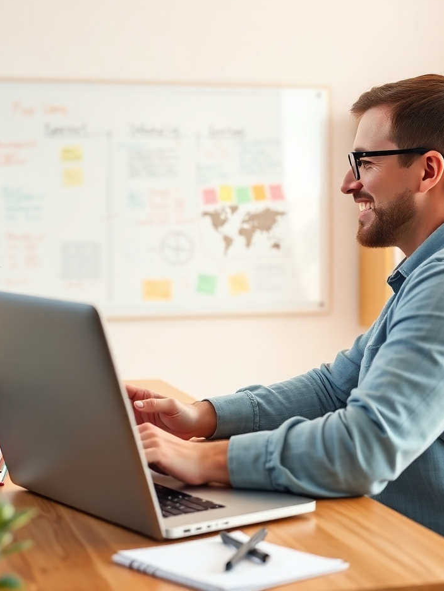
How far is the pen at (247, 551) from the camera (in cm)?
88.4
